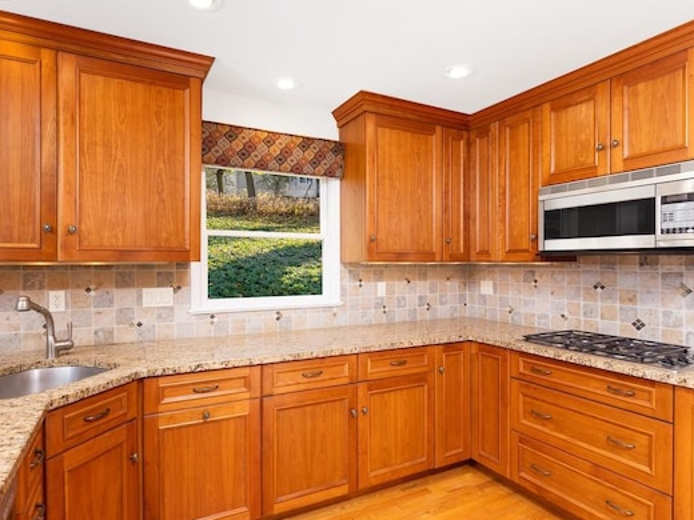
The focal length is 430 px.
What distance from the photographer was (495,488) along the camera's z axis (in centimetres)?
261

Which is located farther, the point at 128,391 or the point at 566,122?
the point at 566,122

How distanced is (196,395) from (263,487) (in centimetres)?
60

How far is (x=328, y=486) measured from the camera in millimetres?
2278

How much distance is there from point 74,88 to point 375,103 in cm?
163

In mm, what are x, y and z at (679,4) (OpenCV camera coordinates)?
(1328, -1021, 1821)

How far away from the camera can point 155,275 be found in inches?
94.4

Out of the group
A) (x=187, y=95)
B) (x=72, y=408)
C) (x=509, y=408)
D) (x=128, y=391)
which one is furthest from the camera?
(x=509, y=408)

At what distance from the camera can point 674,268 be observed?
2.37 m

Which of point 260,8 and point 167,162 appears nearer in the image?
point 260,8

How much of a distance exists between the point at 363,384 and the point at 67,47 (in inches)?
85.0

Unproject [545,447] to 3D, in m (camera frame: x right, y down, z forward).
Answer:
(1.05, 1.00, 2.34)

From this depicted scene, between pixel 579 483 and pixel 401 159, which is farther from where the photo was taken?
pixel 401 159

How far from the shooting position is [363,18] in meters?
1.84

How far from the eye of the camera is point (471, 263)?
334 cm

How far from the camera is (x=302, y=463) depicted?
2205mm

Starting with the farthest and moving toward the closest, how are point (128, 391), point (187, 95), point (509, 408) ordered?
point (509, 408) > point (187, 95) > point (128, 391)

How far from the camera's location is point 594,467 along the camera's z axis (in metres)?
2.10

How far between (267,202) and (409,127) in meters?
1.05

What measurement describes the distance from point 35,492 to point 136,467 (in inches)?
20.4

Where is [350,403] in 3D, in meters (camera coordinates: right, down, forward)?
(0.01, 0.78, 2.34)

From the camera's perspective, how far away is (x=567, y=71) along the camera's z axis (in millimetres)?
2428

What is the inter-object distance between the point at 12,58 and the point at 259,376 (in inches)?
69.1
